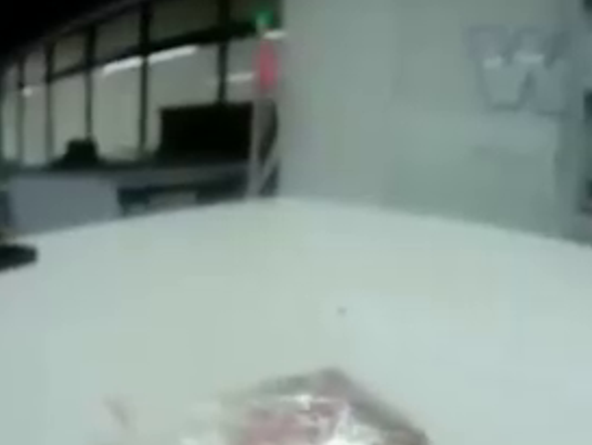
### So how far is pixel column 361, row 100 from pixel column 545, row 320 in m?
Roughly 2.50 m.

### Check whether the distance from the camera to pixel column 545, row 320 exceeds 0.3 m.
Yes.

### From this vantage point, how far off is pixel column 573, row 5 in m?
Roughly 1.88 m.

